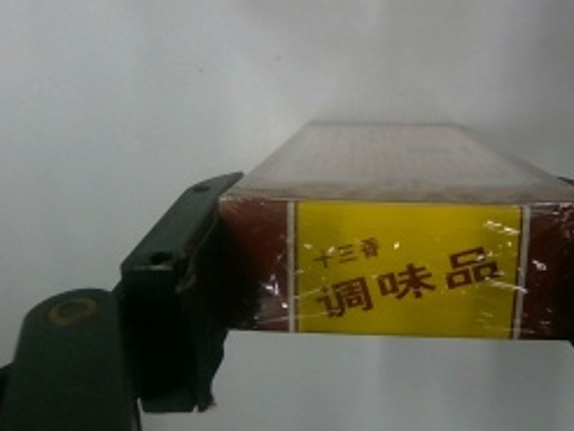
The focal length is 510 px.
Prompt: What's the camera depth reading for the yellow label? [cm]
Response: Roughly 7.7 cm

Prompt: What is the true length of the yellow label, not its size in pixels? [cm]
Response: Roughly 3.4 cm

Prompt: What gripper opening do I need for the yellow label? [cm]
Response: Roughly 2.1 cm

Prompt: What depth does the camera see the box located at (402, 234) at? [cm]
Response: Roughly 7.6 cm

